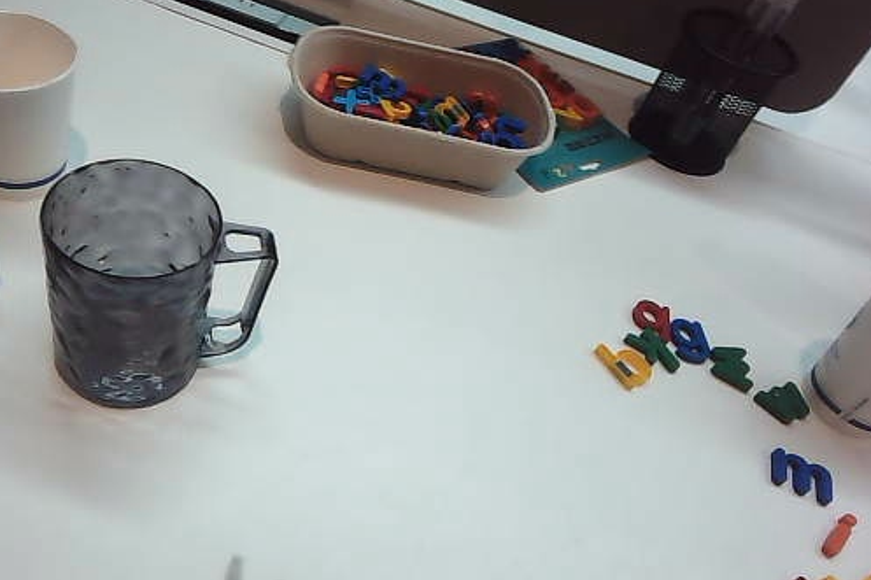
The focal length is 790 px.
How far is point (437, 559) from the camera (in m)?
0.374
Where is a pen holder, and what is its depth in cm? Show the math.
Location: (721, 72)
Edges: (665, 70), (753, 117)
Size in the image = √((753 − 665)² + (117 − 70)²) = 100 px
True size ≈ 7.5 cm
Depth = focal length × true size / size in the image = 790 × 7.5 / 100 = 59.2 cm
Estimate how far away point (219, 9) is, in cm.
66.4
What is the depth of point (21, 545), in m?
0.339
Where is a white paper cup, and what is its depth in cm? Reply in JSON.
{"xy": [4, 63], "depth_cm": 45.9}
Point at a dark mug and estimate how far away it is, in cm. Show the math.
Location: (134, 230)
Edges: (150, 161), (174, 393)
Size in the image = √((174 − 150)² + (393 − 161)²) = 233 px
True size ≈ 11.3 cm
Depth = focal length × true size / size in the image = 790 × 11.3 / 233 = 38.3 cm
